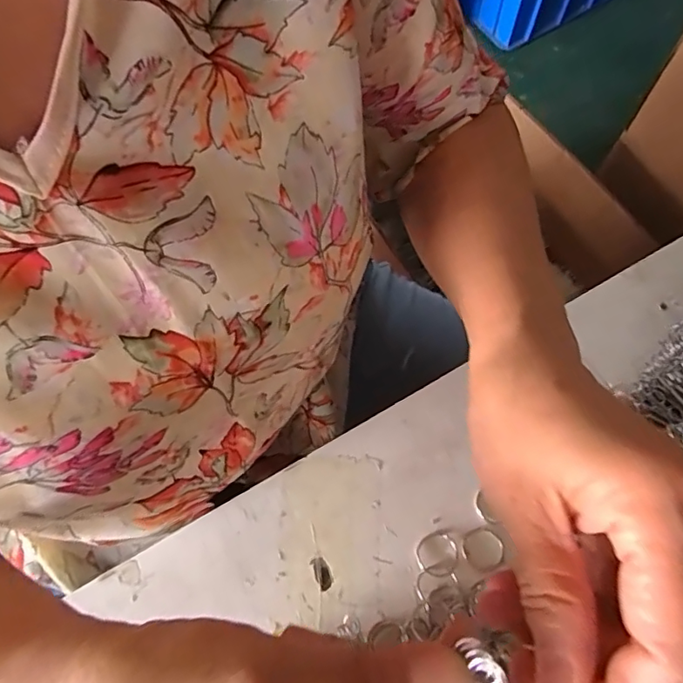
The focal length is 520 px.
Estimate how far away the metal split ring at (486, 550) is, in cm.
31.6
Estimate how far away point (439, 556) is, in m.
0.311
